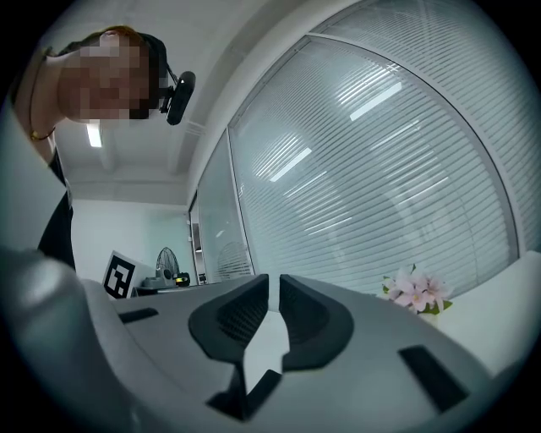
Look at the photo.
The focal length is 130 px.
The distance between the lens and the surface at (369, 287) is 12.4 in.
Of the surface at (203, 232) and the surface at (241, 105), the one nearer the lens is the surface at (241, 105).
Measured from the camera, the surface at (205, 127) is 69.8 in away.
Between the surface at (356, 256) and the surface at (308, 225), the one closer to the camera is the surface at (356, 256).
